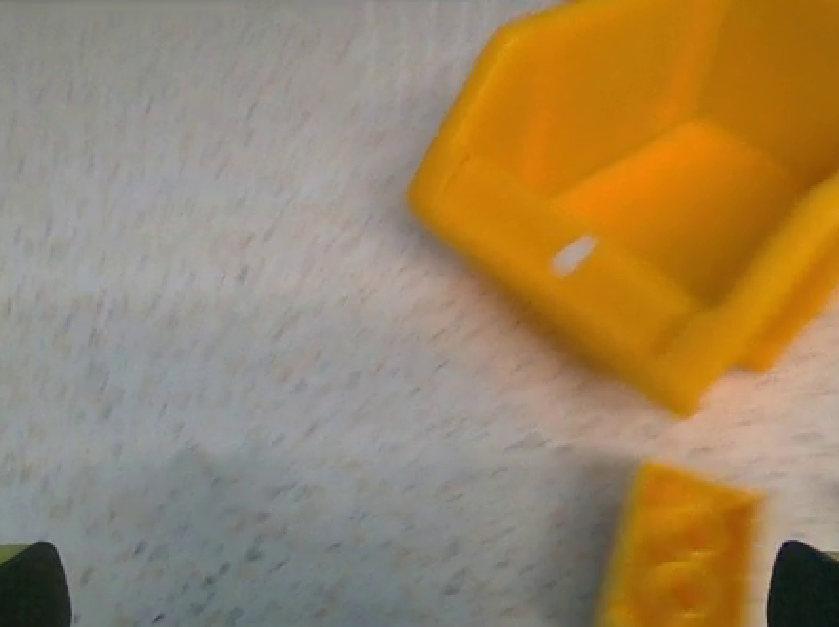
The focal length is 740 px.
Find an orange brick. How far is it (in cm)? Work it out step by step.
Pixel: (682, 576)
Edge pixels: (610, 561), (746, 596)
Apparent span = √((746 - 610)² + (596 - 561)²) = 140 px
Real span ≈ 3.2 cm
Depth = focal length × real span / apparent span = 740 × 3.2 / 140 = 16.9 cm
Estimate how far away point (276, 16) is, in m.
0.419
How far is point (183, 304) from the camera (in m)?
0.260
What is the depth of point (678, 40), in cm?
29.5
